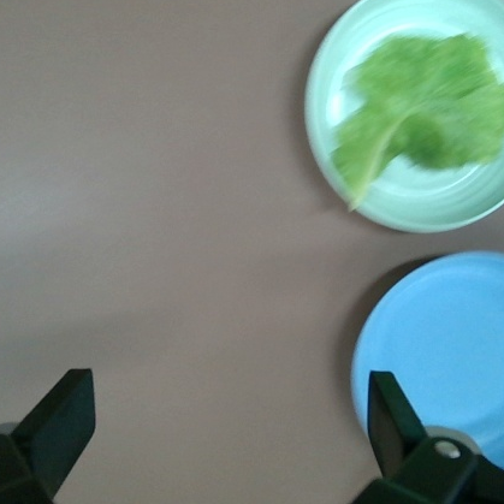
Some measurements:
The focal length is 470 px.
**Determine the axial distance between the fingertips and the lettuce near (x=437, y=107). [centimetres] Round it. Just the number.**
22

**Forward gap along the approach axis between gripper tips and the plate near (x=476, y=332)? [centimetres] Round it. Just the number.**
23

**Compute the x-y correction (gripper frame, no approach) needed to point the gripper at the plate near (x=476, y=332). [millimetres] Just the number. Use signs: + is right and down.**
(198, 56)

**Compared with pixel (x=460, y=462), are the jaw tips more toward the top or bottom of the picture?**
top

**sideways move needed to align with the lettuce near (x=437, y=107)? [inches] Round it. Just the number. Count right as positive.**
6

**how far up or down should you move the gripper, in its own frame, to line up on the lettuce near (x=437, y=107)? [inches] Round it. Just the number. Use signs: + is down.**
-5

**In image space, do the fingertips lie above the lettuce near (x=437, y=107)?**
no

